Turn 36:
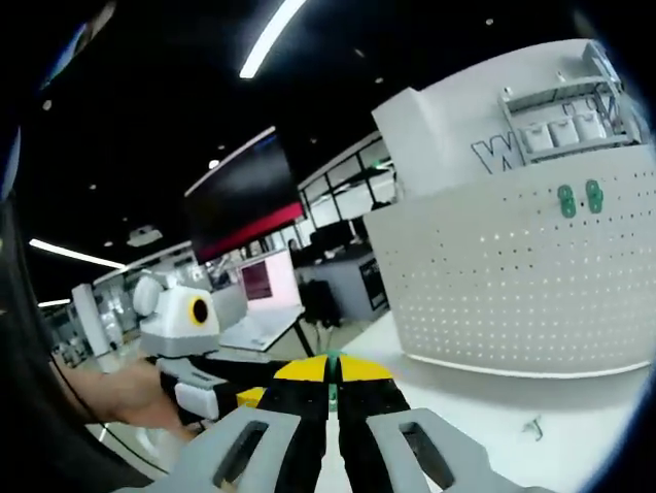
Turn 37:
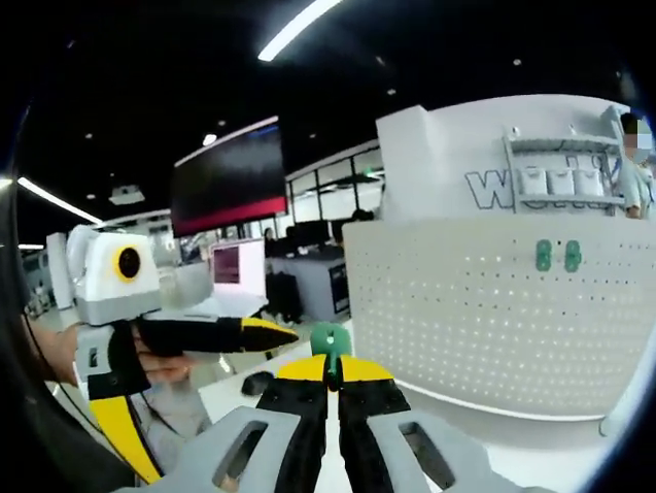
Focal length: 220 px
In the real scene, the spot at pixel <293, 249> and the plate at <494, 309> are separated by two thousand nine hundred thirteen millimetres, point to point.
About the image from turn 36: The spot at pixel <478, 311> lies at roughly three hundred six millimetres from the camera.
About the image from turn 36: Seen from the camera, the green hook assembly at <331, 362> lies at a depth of one hundred five millimetres.
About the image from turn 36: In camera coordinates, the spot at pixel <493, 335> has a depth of two hundred eighty-seven millimetres.
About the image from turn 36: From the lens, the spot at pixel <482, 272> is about two hundred eighty-seven millimetres away.
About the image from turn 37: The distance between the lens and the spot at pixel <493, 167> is one thousand nine hundred twenty-six millimetres.
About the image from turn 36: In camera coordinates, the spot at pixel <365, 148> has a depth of three thousand eight hundred fifty millimetres.
